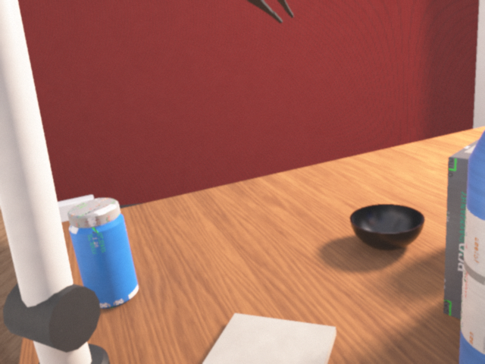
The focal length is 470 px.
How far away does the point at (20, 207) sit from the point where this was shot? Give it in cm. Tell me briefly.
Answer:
35.0 centimetres.
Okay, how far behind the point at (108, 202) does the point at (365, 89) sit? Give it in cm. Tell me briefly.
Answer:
257.5 centimetres behind.
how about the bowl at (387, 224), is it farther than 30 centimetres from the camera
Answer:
Yes
